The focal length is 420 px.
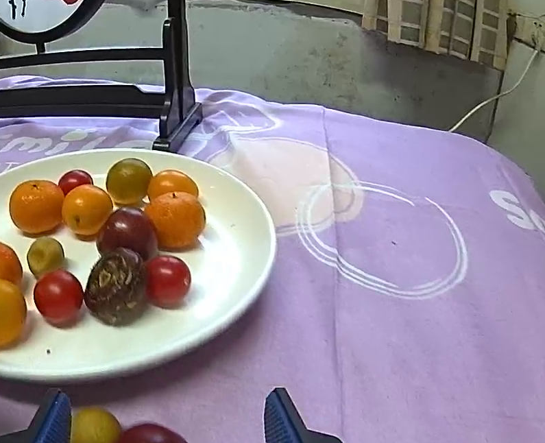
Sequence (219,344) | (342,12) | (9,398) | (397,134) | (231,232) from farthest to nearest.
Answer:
(342,12) → (397,134) → (231,232) → (219,344) → (9,398)

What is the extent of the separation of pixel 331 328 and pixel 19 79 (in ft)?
2.186

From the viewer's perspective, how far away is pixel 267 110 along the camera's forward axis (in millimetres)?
536

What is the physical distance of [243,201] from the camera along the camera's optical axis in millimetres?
320

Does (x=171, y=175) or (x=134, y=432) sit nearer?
(x=134, y=432)

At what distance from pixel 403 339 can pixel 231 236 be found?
14.1 centimetres

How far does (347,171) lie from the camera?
1.369ft

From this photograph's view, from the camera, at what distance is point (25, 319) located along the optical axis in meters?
0.197

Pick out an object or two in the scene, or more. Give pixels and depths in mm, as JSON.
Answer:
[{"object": "white plate", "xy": [235, 262], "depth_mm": 280}, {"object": "painted screen stand", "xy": [57, 29], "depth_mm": 395}, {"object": "purple tablecloth", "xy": [406, 304], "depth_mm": 274}]

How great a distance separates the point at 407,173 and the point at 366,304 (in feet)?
0.698

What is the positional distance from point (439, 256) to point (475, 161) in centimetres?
23.3

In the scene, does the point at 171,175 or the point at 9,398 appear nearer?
the point at 9,398

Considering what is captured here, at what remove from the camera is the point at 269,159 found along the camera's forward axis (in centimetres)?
41.8

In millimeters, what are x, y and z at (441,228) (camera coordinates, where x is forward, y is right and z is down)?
(356, 151, 1)

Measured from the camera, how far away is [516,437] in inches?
7.72

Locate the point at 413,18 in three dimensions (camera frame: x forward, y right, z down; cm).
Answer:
(73.6, 29.6, -40.1)

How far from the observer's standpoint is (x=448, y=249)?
1.087 feet

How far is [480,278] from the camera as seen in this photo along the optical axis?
306mm
